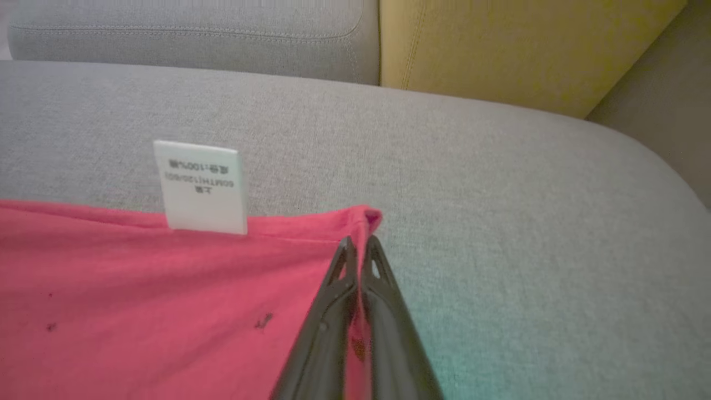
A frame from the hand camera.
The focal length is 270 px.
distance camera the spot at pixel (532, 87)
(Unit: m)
0.341
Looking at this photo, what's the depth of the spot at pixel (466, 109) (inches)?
9.9
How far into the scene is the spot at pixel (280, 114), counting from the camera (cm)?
20.8
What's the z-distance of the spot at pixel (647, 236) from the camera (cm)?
18.1
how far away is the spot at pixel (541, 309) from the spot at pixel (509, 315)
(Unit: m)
0.019
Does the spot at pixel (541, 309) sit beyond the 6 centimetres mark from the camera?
yes
